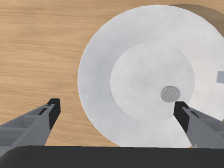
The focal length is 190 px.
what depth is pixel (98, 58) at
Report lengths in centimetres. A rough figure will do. About 27 centimetres from the camera.
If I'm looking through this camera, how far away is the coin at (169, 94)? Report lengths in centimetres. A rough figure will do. I'd estimate 28 centimetres.
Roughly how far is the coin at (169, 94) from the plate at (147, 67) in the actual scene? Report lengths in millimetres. Around 51 millimetres, point to point.
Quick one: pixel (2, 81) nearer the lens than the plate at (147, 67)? no
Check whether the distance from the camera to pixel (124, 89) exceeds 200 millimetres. yes
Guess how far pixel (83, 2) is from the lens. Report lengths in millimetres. It's 268 millimetres away.
